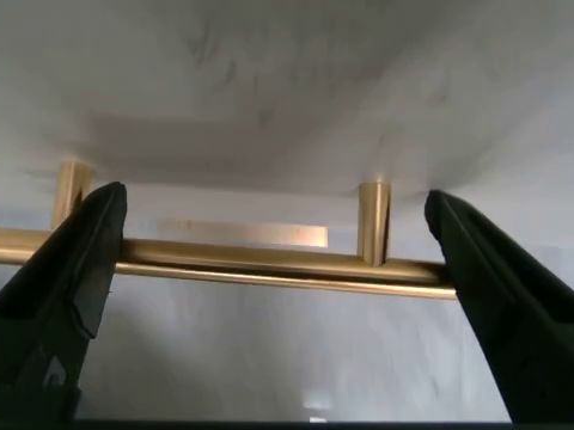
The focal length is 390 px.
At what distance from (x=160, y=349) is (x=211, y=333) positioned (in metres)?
0.066

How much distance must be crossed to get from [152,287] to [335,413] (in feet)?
0.923

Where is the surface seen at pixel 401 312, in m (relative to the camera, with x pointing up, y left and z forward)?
(-0.125, -0.146, 0.521)

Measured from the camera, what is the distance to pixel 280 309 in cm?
50.1

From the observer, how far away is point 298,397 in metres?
0.505

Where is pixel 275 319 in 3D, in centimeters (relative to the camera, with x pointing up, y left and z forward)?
(-13.3, 1.5, 50.0)

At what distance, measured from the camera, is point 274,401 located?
19.81 inches

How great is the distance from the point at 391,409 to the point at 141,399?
321 mm

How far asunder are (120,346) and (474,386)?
0.456 m

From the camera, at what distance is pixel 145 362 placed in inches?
18.96

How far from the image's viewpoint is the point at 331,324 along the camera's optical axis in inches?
20.07

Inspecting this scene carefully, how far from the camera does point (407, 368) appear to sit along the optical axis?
1.705 ft

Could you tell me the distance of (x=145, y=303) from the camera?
1.576 ft

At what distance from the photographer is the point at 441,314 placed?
0.527 meters

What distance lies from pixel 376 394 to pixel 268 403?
0.455ft

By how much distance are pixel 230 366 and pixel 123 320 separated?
14.6 centimetres

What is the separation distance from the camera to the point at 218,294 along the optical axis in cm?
49.3

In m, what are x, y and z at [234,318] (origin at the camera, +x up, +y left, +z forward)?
(-0.131, 0.067, 0.494)
